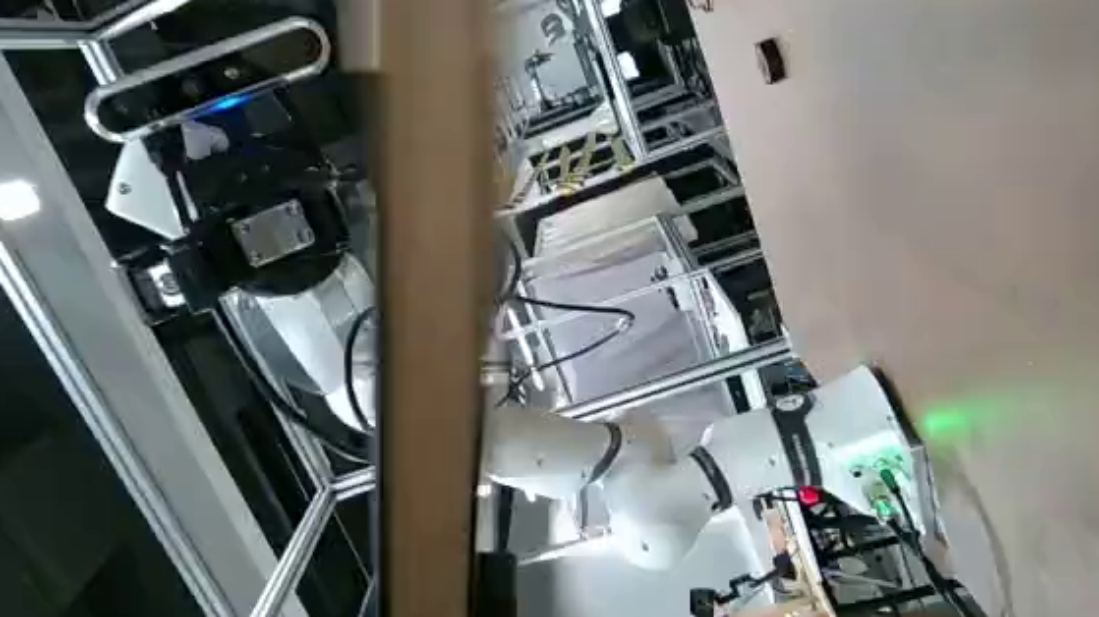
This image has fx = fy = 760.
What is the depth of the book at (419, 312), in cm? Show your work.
Physical span ≈ 1.3 cm
Edge pixels: (382, 312), (488, 312)
Span in the image = 488 − 382 = 106 px
Depth = focal length × physical span ÷ span in the image = 760 × 1.3 ÷ 106 = 9.3 cm
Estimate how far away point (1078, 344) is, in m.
0.50
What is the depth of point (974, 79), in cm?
51.3
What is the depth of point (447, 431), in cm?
9.8
